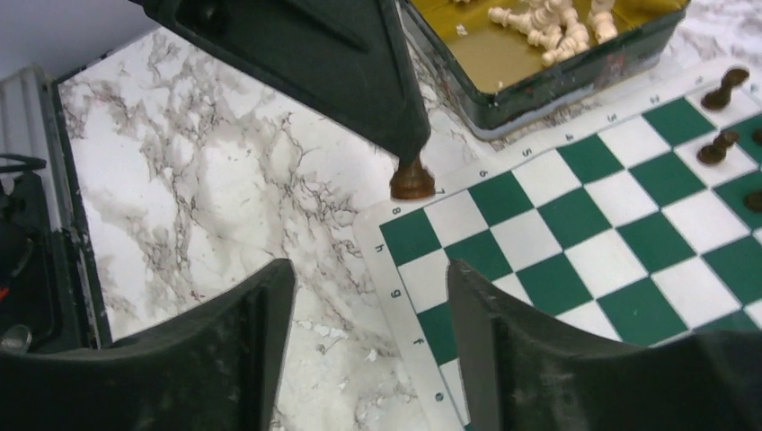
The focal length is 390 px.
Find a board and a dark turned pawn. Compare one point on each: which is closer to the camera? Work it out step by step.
Board: at (609, 229), depth ≈ 26.9 cm
Dark turned pawn: at (411, 183), depth ≈ 13.0 cm
Comparison: 13.0 < 26.9
Answer: dark turned pawn
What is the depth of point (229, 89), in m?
0.41
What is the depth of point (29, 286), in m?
0.34
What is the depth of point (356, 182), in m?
0.33
